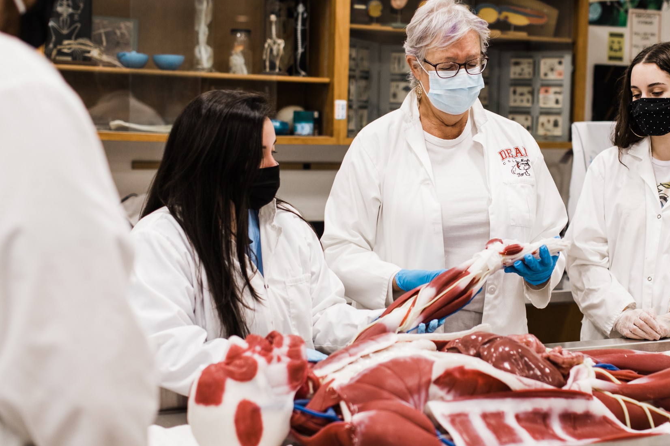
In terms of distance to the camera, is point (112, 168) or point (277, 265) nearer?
point (277, 265)

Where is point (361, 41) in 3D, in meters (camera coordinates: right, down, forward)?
(0.13, -0.88, 4.36)

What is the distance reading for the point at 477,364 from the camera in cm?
168

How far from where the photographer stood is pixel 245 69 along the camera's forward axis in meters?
4.28

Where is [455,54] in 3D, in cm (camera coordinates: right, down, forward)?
(35, -49, 260)

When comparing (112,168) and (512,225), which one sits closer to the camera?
(512,225)

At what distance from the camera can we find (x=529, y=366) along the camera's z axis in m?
1.74

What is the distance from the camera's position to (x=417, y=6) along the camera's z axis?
14.7 feet

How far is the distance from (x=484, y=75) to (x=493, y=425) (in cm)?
325

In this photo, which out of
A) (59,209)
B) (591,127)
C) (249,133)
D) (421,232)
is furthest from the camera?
(591,127)

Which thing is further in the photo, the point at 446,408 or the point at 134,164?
the point at 134,164

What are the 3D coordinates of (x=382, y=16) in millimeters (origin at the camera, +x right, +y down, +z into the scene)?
(234, -1009, 4380)

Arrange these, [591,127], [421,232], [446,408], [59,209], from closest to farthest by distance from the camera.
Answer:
[59,209], [446,408], [421,232], [591,127]

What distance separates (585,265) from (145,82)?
90.8 inches

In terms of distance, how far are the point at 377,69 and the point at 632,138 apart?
1942 mm

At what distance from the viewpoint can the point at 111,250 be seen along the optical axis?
39.2 inches

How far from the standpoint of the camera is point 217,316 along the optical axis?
2.02 metres

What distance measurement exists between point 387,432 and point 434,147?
56.3 inches

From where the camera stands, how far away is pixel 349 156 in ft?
8.93

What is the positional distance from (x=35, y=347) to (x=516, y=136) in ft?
6.78

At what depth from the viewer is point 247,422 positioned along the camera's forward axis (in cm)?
141

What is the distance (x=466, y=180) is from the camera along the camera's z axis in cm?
271

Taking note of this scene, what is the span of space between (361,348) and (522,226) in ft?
3.50
